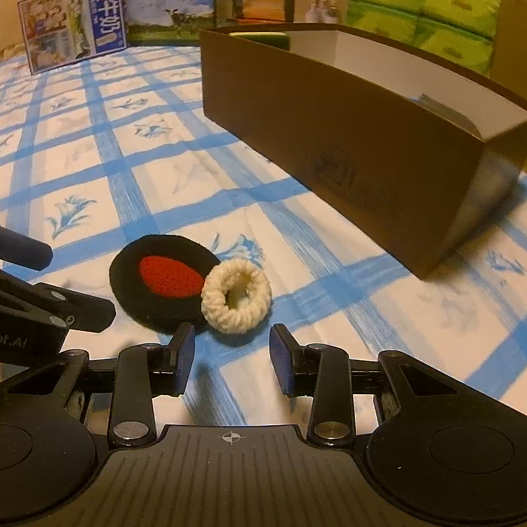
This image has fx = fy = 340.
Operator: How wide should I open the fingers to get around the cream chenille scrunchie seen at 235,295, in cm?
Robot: 4.2 cm
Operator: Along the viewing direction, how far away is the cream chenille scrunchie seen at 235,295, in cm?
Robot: 20.3 cm
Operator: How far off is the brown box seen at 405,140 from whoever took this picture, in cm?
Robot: 19.3 cm
